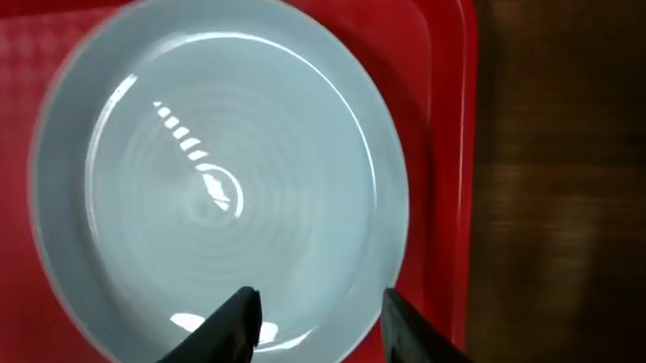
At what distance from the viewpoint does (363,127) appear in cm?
14.2

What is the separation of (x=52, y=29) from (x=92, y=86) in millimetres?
53

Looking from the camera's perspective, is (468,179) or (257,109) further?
(257,109)

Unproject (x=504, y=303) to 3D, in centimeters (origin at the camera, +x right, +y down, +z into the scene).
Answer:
(7.8, 5.3, 14.8)

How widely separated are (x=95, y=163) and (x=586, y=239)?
0.238 metres

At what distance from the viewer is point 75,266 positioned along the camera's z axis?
177mm

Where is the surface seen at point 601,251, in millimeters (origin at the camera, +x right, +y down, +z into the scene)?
(113, 28, 139)

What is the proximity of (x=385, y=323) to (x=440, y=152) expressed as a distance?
0.259ft

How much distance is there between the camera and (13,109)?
19.4cm

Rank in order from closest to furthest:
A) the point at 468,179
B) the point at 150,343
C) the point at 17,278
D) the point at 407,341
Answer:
the point at 407,341, the point at 468,179, the point at 150,343, the point at 17,278

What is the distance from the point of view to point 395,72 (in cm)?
14.7

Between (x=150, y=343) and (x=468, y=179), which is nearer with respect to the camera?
(x=468, y=179)

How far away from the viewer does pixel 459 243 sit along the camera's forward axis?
0.441ft

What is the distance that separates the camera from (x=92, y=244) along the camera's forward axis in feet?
0.611

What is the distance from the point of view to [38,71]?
0.188 metres

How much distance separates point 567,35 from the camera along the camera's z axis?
0.135 meters

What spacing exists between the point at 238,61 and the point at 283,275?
10.4 centimetres

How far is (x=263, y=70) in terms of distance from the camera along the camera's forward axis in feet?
0.507

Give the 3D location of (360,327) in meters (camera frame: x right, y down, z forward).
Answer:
(0.016, 0.063, 0.146)

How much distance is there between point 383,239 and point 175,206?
10.7 centimetres

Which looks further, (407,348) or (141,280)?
(141,280)

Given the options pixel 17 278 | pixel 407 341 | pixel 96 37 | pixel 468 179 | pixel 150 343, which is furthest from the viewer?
pixel 17 278

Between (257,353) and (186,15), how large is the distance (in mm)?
166
